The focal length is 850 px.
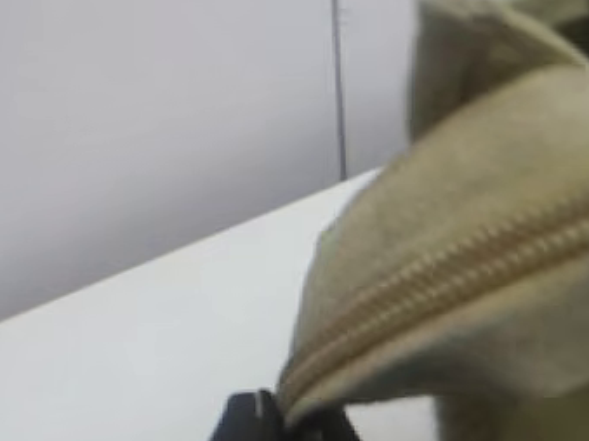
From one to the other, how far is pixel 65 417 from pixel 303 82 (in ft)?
0.910

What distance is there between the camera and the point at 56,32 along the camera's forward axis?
424 millimetres

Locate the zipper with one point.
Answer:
[492, 257]

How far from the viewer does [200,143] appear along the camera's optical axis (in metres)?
0.507

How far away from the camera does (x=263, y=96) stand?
1.724 feet

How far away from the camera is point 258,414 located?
0.354 feet

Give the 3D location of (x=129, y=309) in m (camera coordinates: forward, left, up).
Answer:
(0.421, 0.082, -0.045)

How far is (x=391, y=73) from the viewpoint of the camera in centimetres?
59.1

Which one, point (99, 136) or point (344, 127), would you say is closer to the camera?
point (99, 136)

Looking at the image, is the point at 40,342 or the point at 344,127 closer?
the point at 40,342

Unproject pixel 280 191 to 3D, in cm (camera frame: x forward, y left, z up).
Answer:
(56.2, 0.9, 1.9)

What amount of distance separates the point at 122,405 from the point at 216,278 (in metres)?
0.112

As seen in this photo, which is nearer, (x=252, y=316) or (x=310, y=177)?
(x=252, y=316)

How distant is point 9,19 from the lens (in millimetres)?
406

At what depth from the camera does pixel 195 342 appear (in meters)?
0.396

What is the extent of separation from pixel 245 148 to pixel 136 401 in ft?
0.707

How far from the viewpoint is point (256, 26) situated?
0.503 meters

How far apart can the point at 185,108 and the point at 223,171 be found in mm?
52
